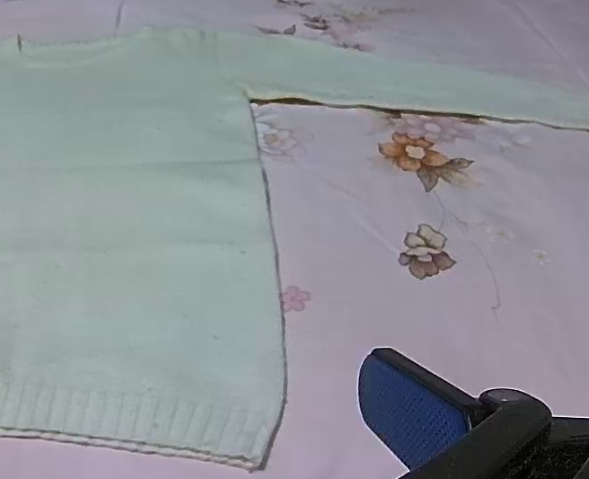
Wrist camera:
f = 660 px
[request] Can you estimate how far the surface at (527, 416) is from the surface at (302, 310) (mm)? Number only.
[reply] 310
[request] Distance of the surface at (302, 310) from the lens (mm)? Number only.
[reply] 400
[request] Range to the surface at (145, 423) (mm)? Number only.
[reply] 324
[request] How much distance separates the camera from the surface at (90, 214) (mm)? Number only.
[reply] 459
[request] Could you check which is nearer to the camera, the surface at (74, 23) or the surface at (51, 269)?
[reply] surface at (51, 269)
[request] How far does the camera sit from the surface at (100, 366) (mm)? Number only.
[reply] 349
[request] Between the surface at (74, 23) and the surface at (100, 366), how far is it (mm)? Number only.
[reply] 555
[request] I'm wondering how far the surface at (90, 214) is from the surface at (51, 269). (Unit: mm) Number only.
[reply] 63
